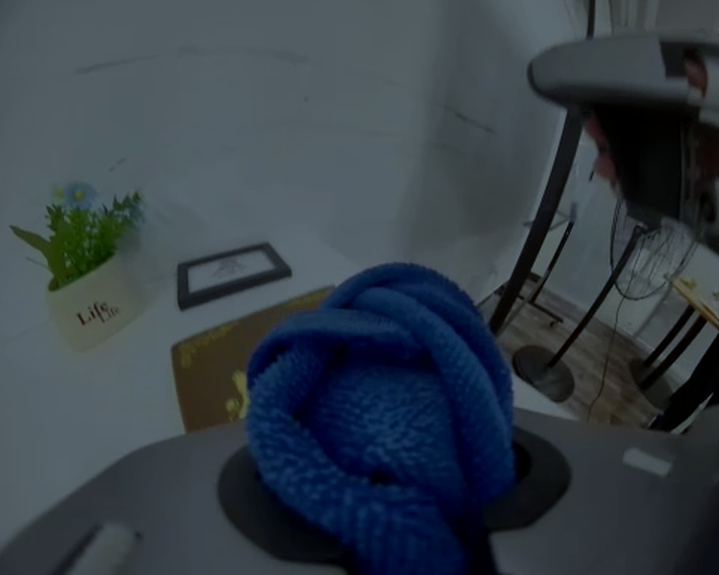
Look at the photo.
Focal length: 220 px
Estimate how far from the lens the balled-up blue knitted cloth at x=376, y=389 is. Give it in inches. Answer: The balled-up blue knitted cloth at x=376, y=389 sits about 2.4 inches away.
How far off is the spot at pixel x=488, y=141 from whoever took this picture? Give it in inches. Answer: About 23.9 inches from the camera.
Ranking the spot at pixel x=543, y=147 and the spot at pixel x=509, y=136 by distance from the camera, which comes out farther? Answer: The spot at pixel x=543, y=147 is more distant.
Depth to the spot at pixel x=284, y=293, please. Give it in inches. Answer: Its depth is about 11.6 inches.
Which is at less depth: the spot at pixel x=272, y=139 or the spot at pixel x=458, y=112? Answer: The spot at pixel x=272, y=139 is closer to the camera.
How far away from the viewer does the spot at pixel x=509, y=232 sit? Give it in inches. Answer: Its depth is about 45.0 inches.
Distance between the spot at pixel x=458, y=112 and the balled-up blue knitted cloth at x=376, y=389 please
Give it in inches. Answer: Estimated: 27.3 inches.
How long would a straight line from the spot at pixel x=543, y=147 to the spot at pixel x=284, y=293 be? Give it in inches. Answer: My estimate is 60.7 inches.
